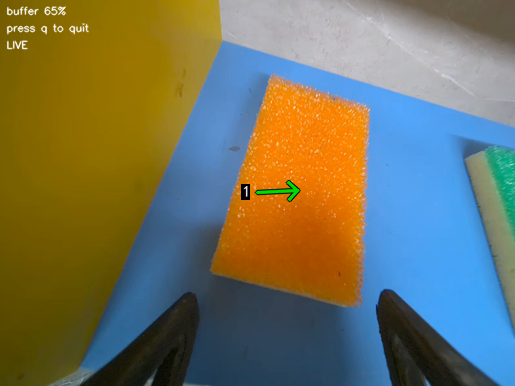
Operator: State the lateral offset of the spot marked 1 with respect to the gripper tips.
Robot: Probably 0.5 cm to the right.
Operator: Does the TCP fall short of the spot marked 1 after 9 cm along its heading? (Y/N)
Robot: N
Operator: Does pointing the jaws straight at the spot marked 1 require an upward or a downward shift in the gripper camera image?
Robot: Up, toward the spot marked 1.
